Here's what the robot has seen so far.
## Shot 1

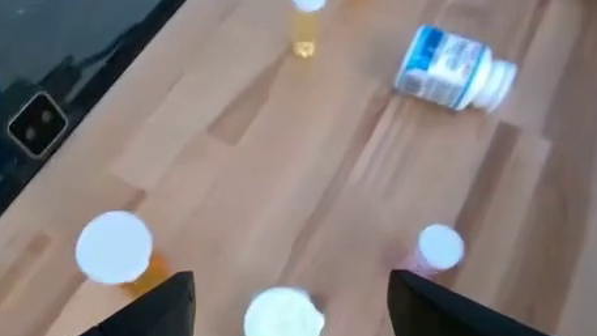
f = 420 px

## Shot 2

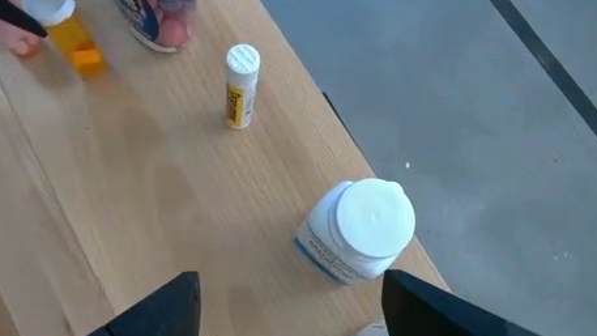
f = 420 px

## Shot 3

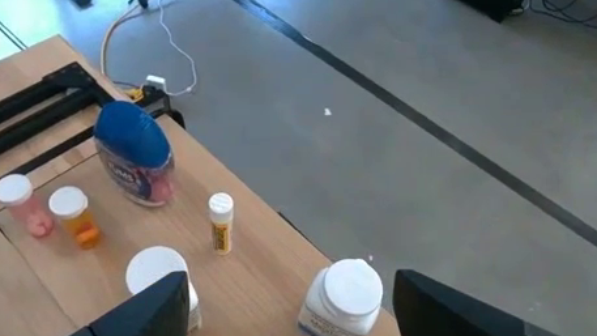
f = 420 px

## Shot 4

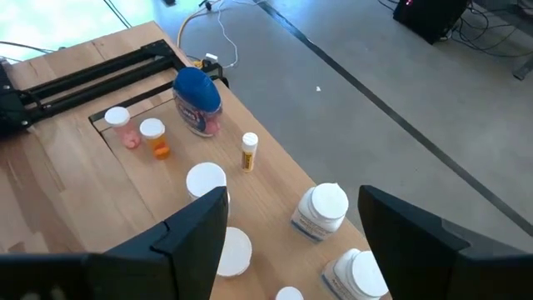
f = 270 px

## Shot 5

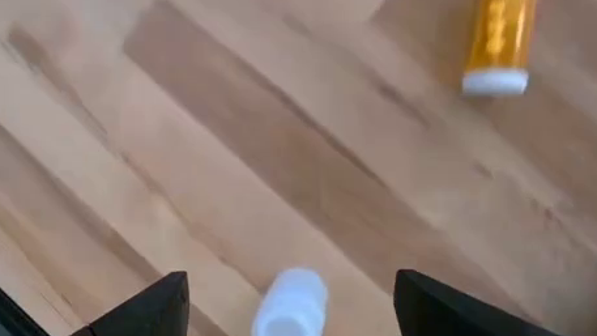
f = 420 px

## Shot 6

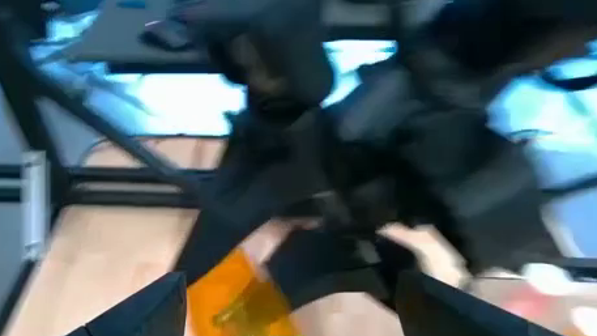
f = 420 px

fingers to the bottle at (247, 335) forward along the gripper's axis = 0.03 meters
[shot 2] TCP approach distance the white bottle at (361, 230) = 0.09 meters
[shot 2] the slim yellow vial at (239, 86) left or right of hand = left
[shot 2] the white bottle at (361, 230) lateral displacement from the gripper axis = 0.04 meters right
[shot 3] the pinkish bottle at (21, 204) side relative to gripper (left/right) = left
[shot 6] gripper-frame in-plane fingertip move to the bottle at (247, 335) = 0.01 meters left; 0.04 meters down
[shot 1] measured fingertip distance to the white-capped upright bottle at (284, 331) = 0.11 meters
